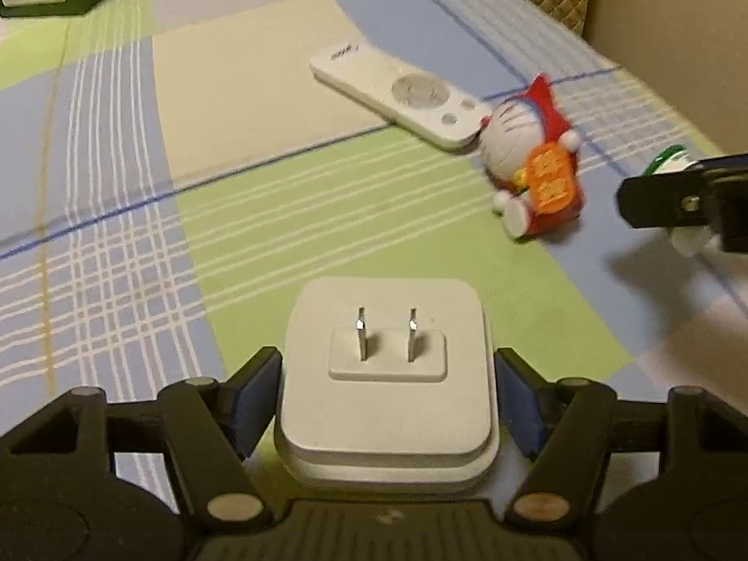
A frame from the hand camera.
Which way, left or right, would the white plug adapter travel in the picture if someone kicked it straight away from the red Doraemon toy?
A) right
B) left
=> B)
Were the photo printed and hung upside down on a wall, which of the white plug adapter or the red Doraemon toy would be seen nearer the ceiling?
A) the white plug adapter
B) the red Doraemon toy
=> A)
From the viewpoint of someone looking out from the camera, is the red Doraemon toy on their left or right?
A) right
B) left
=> A)
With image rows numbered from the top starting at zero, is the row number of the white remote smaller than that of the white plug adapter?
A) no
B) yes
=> B)
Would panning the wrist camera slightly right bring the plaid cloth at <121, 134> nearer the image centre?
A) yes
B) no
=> B)
